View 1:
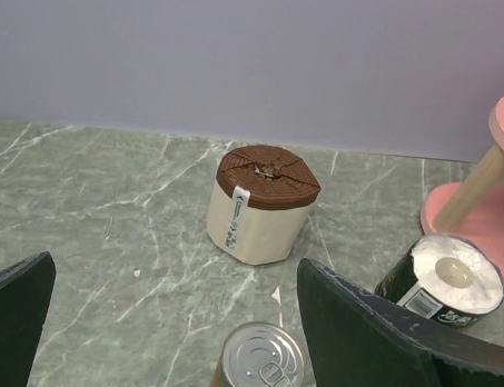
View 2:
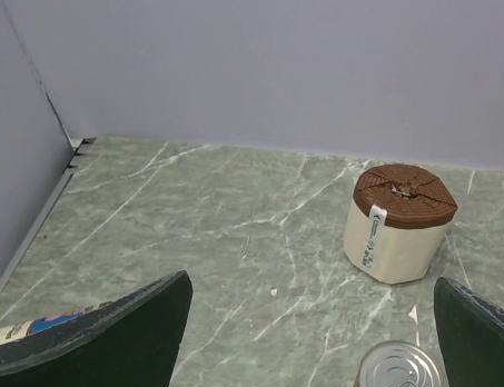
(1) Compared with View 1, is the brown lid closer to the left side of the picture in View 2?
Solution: no
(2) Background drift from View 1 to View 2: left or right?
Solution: right
